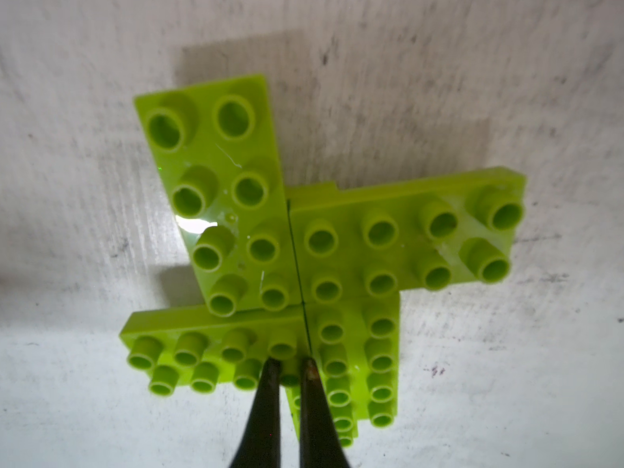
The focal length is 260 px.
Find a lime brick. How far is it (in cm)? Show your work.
Location: (194, 348)
Edge pixels: (128, 354), (308, 341)
Size in pixels = √((308 - 128)² + (354 - 341)²) = 180 px
True size ≈ 6.6 cm
Distance from the camera = focal length · true size / size in pixels = 260 · 6.6 / 180 = 9.5 cm
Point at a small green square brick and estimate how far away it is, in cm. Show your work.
Location: (380, 240)
Edge pixels: (294, 246), (520, 220)
Size in pixels = √((520 - 294)² + (246 - 220)²) = 227 px
True size ≈ 6.2 cm
Distance from the camera = focal length · true size / size in pixels = 260 · 6.2 / 227 = 7.1 cm
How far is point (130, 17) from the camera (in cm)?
7.4
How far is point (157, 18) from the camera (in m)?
0.074
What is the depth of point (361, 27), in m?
0.076
